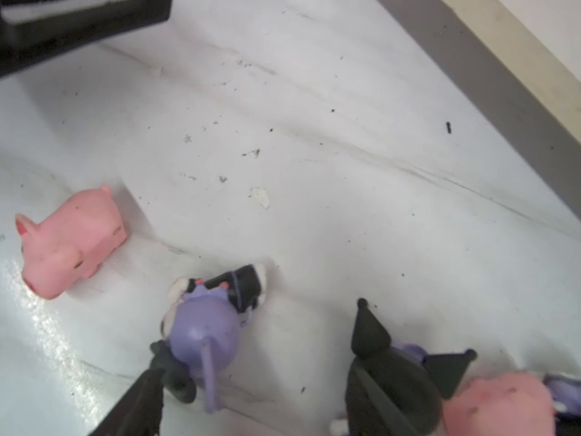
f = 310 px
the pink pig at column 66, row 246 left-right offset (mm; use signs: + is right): -72
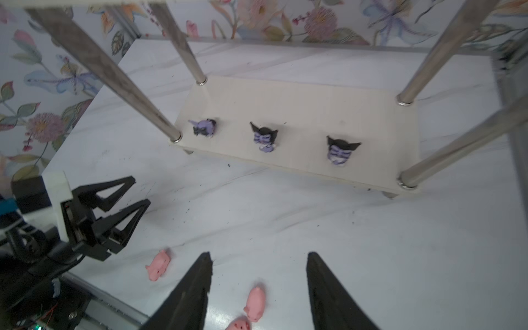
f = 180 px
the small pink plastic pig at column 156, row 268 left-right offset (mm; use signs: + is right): -190
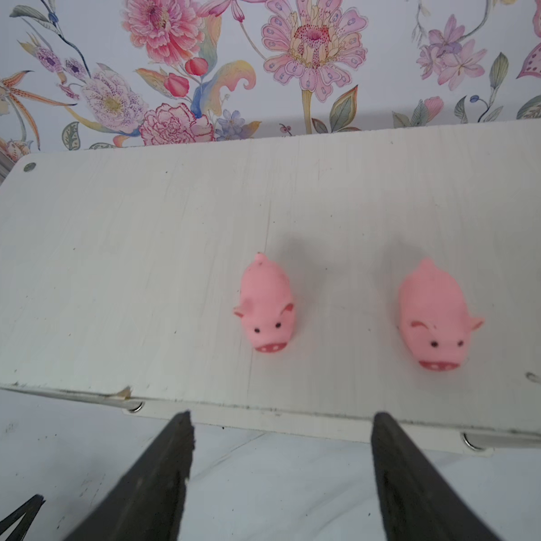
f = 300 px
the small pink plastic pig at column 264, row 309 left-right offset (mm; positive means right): -6
